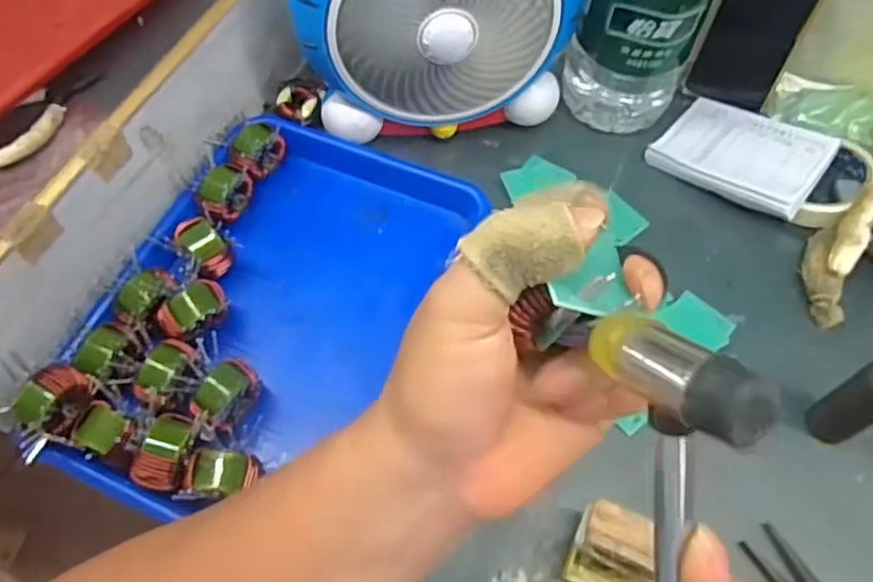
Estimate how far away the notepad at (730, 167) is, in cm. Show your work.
Endpoints: (662, 134), (817, 183)
Physical size ≈ 14.5 cm
Size in the image = √((817 - 662)² + (183 - 134)²) = 163 px
Focal length ≈ 690 px
Depth = focal length · physical size / size in the image = 690 · 14.5 / 163 = 61.4 cm
